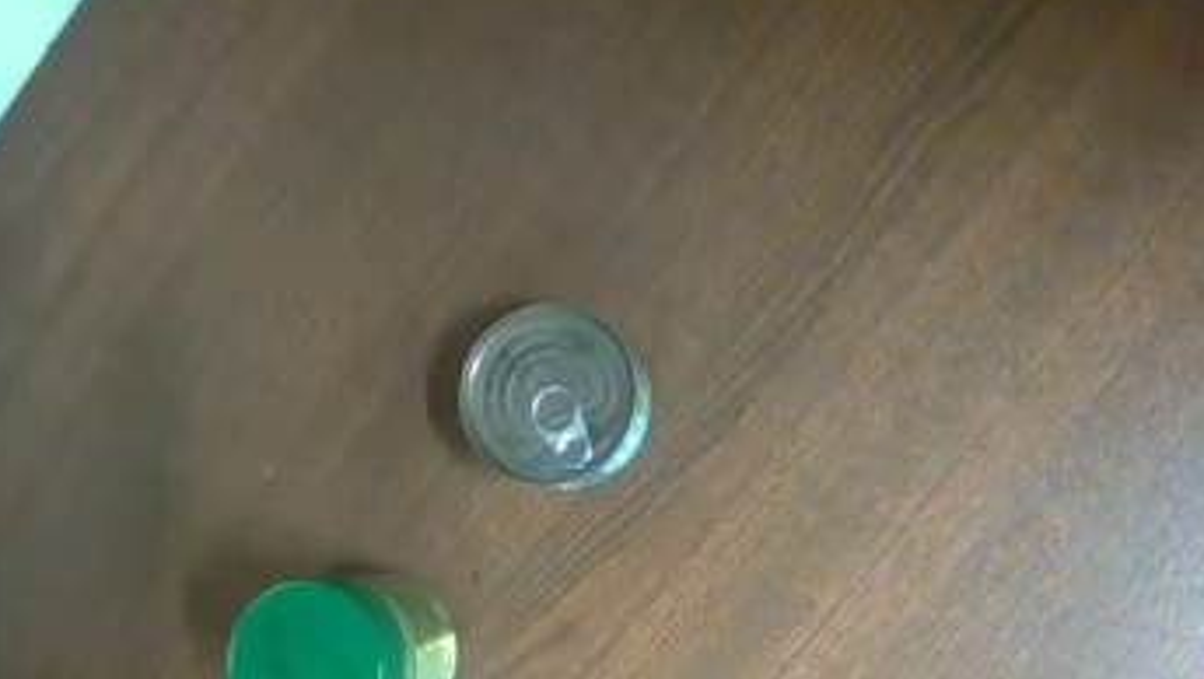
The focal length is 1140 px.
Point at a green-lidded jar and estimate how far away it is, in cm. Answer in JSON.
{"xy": [348, 645], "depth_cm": 42.2}
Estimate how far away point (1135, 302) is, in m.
0.427
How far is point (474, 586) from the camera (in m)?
0.497
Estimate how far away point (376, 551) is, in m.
0.515
